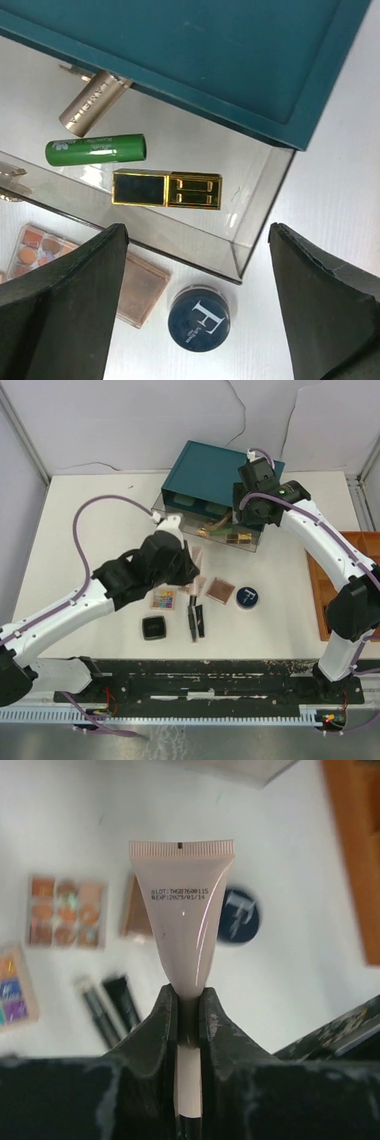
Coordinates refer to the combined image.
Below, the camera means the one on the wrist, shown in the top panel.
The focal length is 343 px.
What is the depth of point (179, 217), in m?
0.354
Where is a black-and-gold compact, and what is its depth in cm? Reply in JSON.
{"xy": [166, 189], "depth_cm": 23.2}
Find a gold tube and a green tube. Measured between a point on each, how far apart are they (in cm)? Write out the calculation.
Gold tube: at (92, 103), depth ≈ 22.8 cm
Green tube: at (95, 149), depth ≈ 23.2 cm
Offset in the image plane ≈ 3.1 cm
Depth offset = 23.2 - 22.8 = 0.4 cm
Distance = √(offset in the image plane² + depth offset²) = √(3.1² + 0.4²) = 3.1 cm
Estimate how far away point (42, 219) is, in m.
0.357
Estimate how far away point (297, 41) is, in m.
0.169
